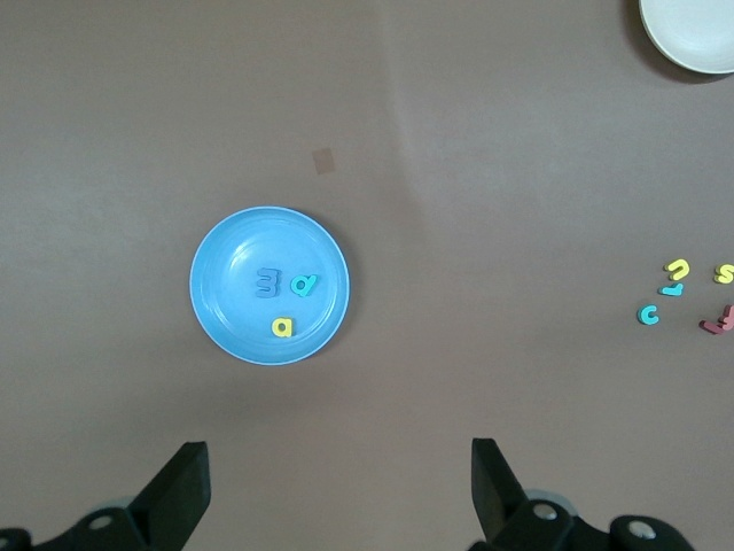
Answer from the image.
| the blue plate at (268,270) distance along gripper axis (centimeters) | 40.6 |
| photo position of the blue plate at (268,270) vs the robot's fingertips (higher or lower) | higher |
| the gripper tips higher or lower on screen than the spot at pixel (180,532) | higher |
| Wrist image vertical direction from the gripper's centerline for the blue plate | up |
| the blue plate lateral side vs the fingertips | left |
